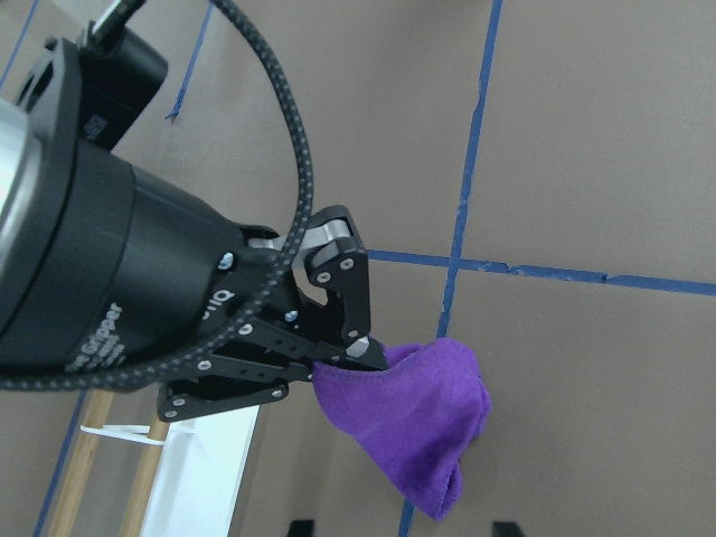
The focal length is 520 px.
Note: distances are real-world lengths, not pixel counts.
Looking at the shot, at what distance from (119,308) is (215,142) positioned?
526 millimetres

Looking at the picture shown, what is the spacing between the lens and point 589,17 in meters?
0.513

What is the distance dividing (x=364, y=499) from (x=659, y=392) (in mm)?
257

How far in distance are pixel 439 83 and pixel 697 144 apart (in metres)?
0.250

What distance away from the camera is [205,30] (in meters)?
0.716

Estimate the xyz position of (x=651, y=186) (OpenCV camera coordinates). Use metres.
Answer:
(0.252, -0.069, 0.445)

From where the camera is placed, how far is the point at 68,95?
151 millimetres

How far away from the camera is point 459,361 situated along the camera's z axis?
30.6 centimetres

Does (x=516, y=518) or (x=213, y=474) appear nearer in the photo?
(x=516, y=518)

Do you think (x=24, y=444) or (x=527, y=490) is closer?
(x=527, y=490)

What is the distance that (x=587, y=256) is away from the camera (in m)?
0.446

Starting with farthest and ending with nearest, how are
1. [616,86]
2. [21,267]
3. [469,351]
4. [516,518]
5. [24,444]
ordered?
[24,444]
[616,86]
[516,518]
[469,351]
[21,267]

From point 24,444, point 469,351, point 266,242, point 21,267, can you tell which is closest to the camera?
point 21,267

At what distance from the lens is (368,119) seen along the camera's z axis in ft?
1.877

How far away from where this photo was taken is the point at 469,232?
49.2 centimetres

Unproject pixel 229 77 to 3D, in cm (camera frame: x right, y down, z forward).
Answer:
(-16.8, -24.6, 67.1)

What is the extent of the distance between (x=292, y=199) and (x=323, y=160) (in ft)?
0.184

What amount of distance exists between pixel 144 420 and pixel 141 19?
0.588m

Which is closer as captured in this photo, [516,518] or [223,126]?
[516,518]

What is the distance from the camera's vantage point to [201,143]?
25.74 inches

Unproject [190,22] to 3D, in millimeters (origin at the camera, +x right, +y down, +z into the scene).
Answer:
(-239, -346, 733)

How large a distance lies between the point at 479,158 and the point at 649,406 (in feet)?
0.868

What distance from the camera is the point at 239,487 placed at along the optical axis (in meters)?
0.499
